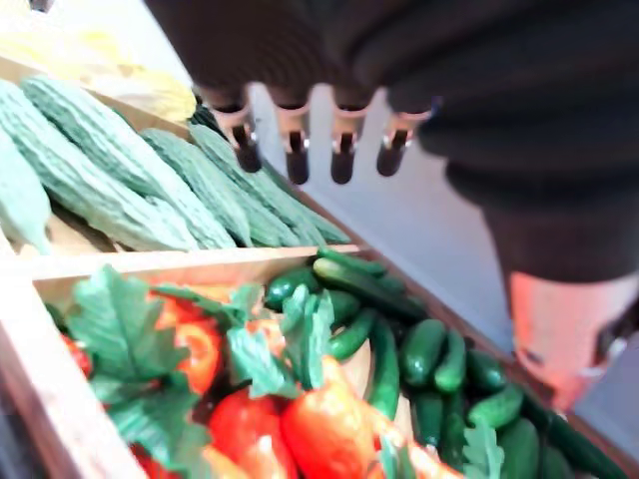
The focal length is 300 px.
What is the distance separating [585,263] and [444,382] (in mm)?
262

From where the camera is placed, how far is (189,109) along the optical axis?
50.3cm

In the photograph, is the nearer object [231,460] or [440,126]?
[440,126]

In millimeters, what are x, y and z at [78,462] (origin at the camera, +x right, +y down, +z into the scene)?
(-84, 72, 100)

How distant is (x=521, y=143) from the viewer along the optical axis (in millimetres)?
65

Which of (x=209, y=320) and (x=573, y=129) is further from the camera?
(x=209, y=320)

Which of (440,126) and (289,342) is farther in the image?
(289,342)

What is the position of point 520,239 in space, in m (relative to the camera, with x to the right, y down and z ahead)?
(0.070, -0.003, 0.110)

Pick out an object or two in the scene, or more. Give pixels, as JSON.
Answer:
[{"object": "wooden divider", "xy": [181, 261]}]

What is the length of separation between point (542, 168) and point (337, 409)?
14.6cm

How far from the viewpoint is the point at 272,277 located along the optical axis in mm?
347

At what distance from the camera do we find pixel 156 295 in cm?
17.5

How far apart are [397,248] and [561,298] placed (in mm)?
508

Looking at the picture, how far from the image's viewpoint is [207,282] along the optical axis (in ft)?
0.817

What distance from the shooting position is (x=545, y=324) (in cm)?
15.5

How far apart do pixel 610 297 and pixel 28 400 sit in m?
0.239

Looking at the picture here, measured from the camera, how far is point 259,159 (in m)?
0.172

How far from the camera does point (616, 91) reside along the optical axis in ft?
0.223
